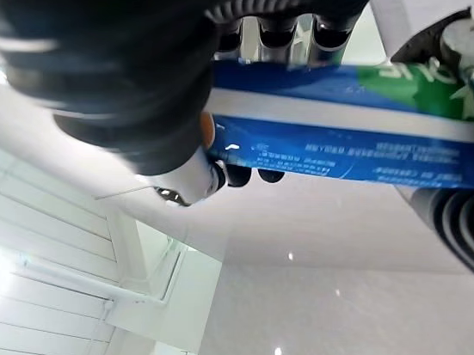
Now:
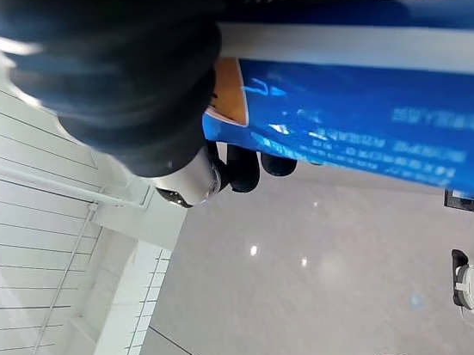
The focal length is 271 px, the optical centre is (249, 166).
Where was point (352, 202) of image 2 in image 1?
[385, 287]
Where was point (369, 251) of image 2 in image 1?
[414, 341]
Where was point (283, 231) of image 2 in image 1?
[318, 323]
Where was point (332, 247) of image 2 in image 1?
[374, 339]
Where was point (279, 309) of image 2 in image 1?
out of view
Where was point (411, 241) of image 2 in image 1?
[455, 327]
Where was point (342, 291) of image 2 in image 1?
out of view
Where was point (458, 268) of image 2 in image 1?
out of view
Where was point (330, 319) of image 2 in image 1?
out of view
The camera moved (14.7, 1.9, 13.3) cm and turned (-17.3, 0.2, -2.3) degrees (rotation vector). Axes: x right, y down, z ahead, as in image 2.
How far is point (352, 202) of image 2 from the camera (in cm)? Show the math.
Same point in image 1: (385, 287)
Lens distortion: small
Without the rotation = (385, 287) rotated by (17.3, -0.2, 2.3) degrees = (370, 203)
Shift in x = 370 - 352 = 18 px
Pixels from centre = 370 - 249 = 121 px
Depth = (focal length * move right - pixels from centre * move ahead) / shift = (271 * 14.7 - 121 * 13.3) / 18 = (3983.7 - 1609.3) / 18 = 2374.4 / 18 = 131.9 cm
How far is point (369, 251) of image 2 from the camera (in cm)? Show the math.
Same point in image 1: (414, 341)
Lens distortion: small
Without the rotation = (414, 341) rotated by (17.3, -0.2, 2.3) degrees = (387, 247)
Shift in x = 387 - 369 = 18 px
Pixels from centre = 387 - 249 = 138 px
Depth = (focal length * move right - pixels from centre * move ahead) / shift = (271 * 14.7 - 138 * 13.3) / 18 = (3983.7 - 1835.4) / 18 = 2148.3 / 18 = 119.4 cm
